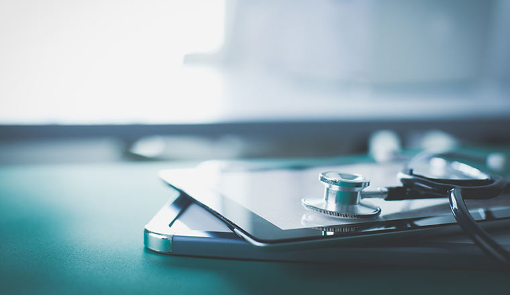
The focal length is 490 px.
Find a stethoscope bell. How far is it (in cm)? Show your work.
Location: (342, 196)
Edge pixels: (302, 199), (380, 208)
Size in the image = sqrt((380 - 302)**2 + (208 - 199)**2) = 79 px
Actual size ~ 4.4 cm
Distance from the camera = focal length * actual size / size in the image = 490 * 4.4 / 79 = 27.3 cm
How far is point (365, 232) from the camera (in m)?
0.249
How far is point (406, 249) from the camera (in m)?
0.255
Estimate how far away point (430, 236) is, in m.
0.264
